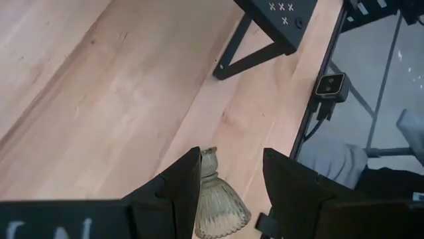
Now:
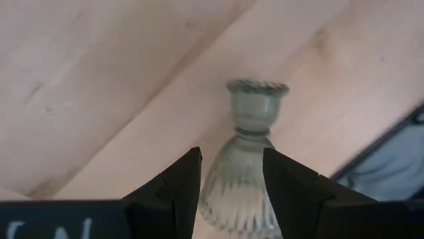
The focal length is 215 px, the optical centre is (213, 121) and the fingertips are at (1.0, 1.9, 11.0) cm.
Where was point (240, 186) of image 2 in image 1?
[218, 216]
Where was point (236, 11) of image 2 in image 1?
[179, 120]
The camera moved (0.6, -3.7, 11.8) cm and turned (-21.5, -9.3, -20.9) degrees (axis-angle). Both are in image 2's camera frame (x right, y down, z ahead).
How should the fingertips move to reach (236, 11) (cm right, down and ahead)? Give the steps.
In image 1: (179, 120)
Lens distortion: small
Without the rotation = (179, 120) rotated by (21.5, 9.3, 20.9) degrees = (231, 31)
Disparity in y = 31 − 11 = 20 px
Pixels from centre = 31 − 121 = -90 px
Depth = (focal length × move down − pixels from centre × move ahead) / disparity = (215 × (-3.7) − (-90) × 11.8) / 20 = (-795.5 − (-1062)) / 20 = 266.5 / 20 = 13.3 cm
Right of the camera = (x − centre x) × depth / focal length = (236 − 213) × 13.3 / 215 = 1.4 cm
Down from the camera = (y − centre y) × depth / focal length = (11 − 121) × 13.3 / 215 = -6.8 cm
From the fingertips = (right, down, depth) − fingertips = (1.4, -6.8, 13.3) − (1.0, 1.9, 11.0) = (0.4, -8.7, 2.3) cm
If I closed now, would that point be between the fingertips? no
